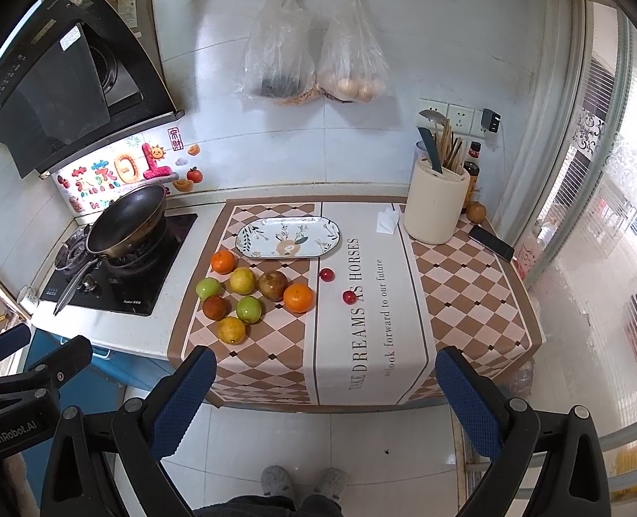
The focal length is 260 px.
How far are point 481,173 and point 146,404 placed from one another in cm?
97.3

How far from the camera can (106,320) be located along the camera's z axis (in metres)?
0.543

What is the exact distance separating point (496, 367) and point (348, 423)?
0.771 meters

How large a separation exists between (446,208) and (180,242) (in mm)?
755

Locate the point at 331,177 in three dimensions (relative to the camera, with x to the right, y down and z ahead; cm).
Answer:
(4.0, -25.8, 80.9)

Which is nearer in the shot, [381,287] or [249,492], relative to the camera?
[381,287]

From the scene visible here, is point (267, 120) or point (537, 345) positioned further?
point (267, 120)

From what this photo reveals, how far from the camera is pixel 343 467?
2.872ft

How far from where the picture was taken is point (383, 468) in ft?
2.811

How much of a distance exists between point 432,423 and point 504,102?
52.53 inches

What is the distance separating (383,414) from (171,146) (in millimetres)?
1374

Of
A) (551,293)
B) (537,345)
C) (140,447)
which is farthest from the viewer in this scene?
(551,293)

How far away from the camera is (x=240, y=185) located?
0.835 m

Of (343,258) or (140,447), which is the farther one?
(343,258)

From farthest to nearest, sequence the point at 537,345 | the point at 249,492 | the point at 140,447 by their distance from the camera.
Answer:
the point at 249,492 → the point at 537,345 → the point at 140,447

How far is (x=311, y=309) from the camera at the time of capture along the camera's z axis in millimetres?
558

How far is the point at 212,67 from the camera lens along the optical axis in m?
0.534

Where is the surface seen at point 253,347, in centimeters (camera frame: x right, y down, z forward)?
(-13.2, 17.9, 49.9)

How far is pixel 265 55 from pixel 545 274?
0.957 m

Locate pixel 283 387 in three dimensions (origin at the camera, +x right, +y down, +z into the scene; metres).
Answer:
(-0.079, 0.286, 0.537)

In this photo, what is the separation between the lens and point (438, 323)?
20.29 inches

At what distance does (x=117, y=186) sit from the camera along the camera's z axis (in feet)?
2.595

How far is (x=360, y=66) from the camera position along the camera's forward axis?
47.3 centimetres
